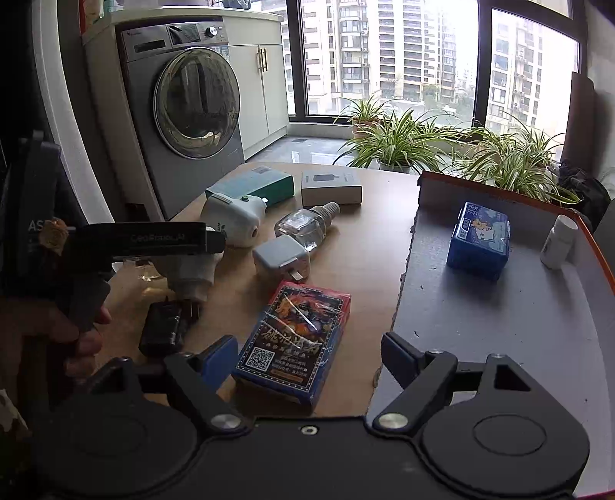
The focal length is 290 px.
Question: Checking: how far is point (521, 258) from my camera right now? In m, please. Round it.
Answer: Its depth is about 0.25 m.

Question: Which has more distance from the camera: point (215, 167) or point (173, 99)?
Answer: Point (215, 167) is more distant.

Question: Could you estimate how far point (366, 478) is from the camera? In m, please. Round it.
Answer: That's 0.04 m.

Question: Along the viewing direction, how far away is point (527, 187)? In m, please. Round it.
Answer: I'd say 0.86 m.

